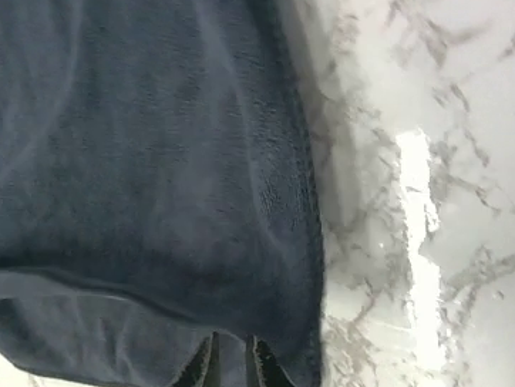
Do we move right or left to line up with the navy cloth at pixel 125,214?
left
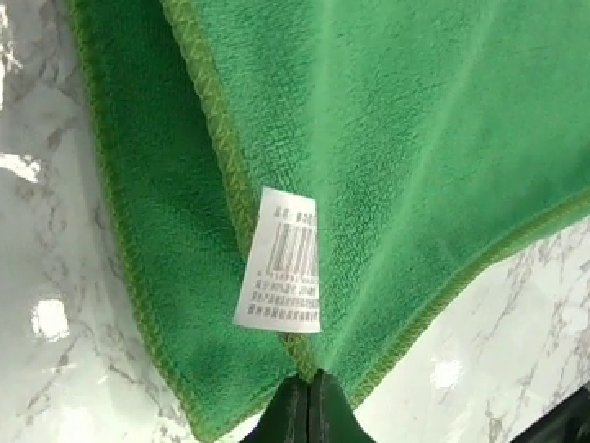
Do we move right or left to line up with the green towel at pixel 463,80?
right
